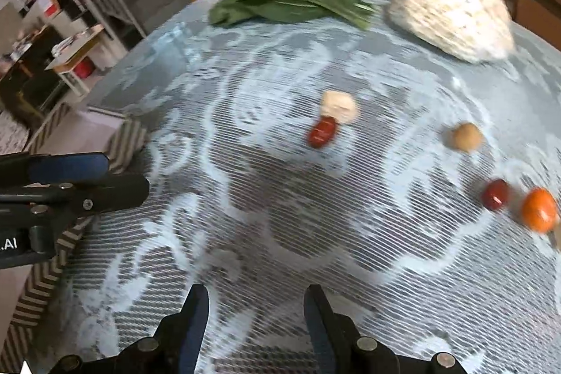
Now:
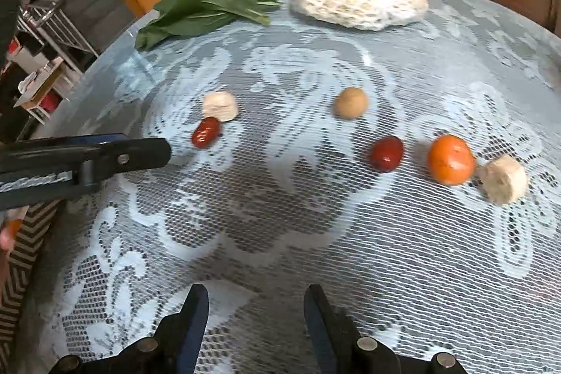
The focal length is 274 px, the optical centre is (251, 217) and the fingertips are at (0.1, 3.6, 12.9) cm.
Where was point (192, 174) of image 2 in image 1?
[301, 174]
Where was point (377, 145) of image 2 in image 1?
[488, 185]
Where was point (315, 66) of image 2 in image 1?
[420, 87]
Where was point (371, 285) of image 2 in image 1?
[469, 312]
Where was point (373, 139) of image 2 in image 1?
[477, 175]
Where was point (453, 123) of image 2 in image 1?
[534, 171]
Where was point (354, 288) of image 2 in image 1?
[456, 314]
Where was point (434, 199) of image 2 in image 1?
[520, 241]
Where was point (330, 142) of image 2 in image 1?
[441, 169]
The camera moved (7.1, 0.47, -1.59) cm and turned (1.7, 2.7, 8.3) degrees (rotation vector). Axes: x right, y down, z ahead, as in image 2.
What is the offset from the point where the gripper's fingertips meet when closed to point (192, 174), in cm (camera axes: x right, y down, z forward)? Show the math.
Match in image 1: (301, 174)
Lens distortion: small
Corrected for the turn = (301, 174) rotated by (-1.7, -2.7, -8.3) degrees = (282, 177)
Shift in x = 282 − 192 = 90 px
Pixels from centre = 282 − 251 = 31 px
Depth = (focal length × move right − pixels from centre × move ahead) ÷ shift = (274 × 7.1 − 31 × (-1.59)) ÷ 90 = (1945.4 − (-49.29)) ÷ 90 = 1994.69 ÷ 90 = 22.2 cm
Right of the camera ≈ -4.9 cm
Down from the camera ≈ -3.6 cm
Offset = (right, down, depth) − fingertips = (-4.9, -3.6, 22.2) − (0.1, 3.6, 12.9) = (-5.0, -7.2, 9.3) cm
If I closed now, would that point be between the fingertips? no
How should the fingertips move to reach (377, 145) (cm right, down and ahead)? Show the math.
Match in image 1: (488, 185)
Lens distortion: too large to triangulate
Depth ≈ 15.6 cm
Right of the camera ≈ 8.0 cm
Down from the camera ≈ -4.6 cm
Offset = (right, down, depth) − fingertips = (8.0, -4.6, 15.6) − (0.1, 3.6, 12.9) = (7.9, -8.2, 2.7) cm
If I closed now, would that point be between the fingertips? no
